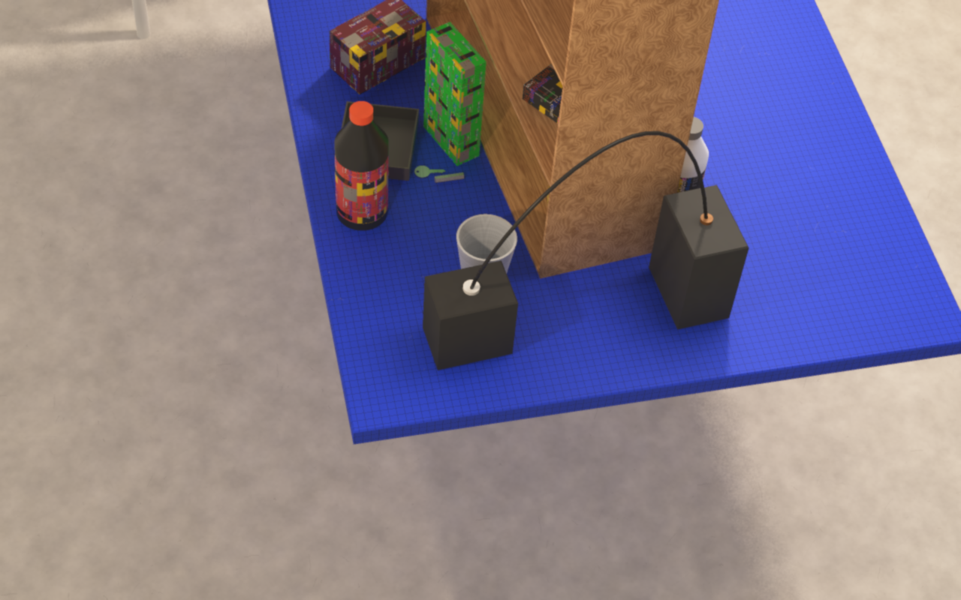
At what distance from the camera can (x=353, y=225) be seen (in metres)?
2.266

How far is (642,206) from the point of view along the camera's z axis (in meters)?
2.185

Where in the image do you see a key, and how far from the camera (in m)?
(426, 172), 2.338 m

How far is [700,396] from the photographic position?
3104mm

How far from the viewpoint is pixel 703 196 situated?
2.082 meters

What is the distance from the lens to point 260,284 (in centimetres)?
320.7

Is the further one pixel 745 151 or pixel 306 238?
pixel 306 238

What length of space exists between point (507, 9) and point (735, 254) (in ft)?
1.553

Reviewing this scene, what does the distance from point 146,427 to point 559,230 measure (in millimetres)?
1128

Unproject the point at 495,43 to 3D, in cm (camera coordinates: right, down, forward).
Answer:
(2.0, -33.9, 224.2)

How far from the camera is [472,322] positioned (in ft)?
6.821

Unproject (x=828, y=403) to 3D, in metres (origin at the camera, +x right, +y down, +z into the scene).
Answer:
(0.638, 0.189, 3.109)

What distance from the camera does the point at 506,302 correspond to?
2073mm

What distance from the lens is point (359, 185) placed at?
86.59 inches

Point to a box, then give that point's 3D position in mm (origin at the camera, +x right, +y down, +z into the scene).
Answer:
[377,44], at (-145, -359, 2382)

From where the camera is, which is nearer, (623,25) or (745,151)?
(623,25)

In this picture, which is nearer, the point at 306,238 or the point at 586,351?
the point at 586,351

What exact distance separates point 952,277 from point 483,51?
1270 millimetres

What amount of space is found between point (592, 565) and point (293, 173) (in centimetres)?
103.0
